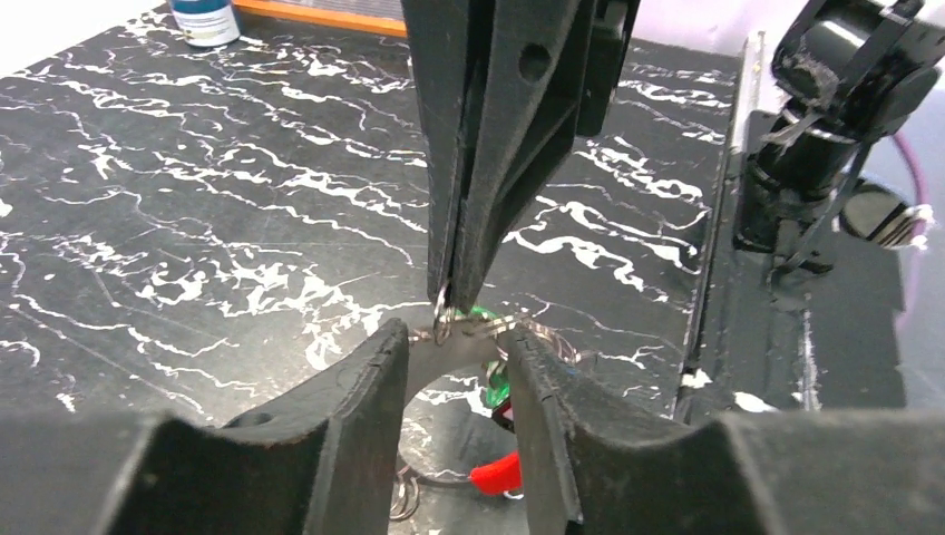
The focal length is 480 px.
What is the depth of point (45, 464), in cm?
3.1
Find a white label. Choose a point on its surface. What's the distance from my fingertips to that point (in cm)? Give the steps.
Where the fingertips would meet: pixel (456, 329), depth ≈ 14.9 cm
White label: pixel (207, 28), depth ≈ 53.5 cm
Ahead = object depth - fingertip depth = 53.5 - 14.9 = 38.6 cm
Right of the fingertips ≈ -28.5 cm
Down from the fingertips ≈ -29.1 cm
Straight-line distance = √(ahead² + right² + down²) = √(38.6² + (-28.5)² + (-29.1)²) = 56.1 cm
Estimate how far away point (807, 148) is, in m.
0.36
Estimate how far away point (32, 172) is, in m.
0.40
